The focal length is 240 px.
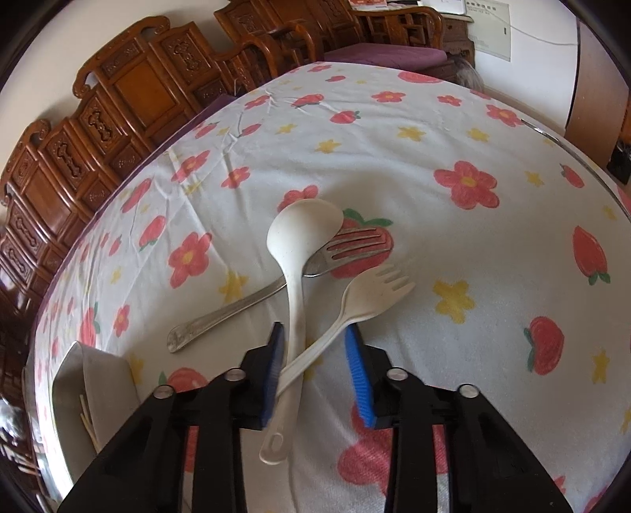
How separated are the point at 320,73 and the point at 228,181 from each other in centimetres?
32.9

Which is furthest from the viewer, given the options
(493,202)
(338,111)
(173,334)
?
(338,111)

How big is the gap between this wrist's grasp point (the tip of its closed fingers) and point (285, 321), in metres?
0.022

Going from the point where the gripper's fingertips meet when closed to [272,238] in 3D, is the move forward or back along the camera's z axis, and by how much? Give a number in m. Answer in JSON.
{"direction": "forward", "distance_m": 0.022}

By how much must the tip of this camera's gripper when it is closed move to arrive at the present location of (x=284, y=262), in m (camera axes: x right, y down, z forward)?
(-0.017, -0.038, 0.012)

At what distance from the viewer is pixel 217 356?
0.144 meters

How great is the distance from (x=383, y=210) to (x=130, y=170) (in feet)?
3.749

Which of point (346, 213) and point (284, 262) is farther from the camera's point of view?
point (346, 213)

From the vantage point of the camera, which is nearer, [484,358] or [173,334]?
[484,358]

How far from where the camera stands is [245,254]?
0.178 m

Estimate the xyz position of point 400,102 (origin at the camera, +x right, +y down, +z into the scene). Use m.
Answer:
(0.107, -0.207, 0.235)

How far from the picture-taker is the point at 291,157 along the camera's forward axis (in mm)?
224

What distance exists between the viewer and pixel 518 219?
127 millimetres

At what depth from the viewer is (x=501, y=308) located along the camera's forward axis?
0.108 meters

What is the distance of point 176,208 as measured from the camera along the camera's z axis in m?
0.247

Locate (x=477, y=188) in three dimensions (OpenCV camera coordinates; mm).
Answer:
(126, -62, 149)

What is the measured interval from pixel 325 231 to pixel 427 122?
0.605 ft

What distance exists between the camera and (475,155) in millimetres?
165

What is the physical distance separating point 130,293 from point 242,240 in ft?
0.489

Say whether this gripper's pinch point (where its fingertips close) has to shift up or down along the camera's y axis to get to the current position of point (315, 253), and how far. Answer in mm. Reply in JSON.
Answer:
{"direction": "up", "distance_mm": 44}

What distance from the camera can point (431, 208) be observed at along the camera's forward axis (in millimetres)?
152

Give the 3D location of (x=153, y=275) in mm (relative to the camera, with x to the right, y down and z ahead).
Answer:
(-161, 7, 203)

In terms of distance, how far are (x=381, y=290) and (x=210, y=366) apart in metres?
0.119

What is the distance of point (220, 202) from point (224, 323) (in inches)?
5.00

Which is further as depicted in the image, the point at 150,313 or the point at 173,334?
the point at 150,313

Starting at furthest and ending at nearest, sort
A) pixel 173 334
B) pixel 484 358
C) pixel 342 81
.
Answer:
1. pixel 342 81
2. pixel 173 334
3. pixel 484 358

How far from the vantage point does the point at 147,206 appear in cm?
28.4
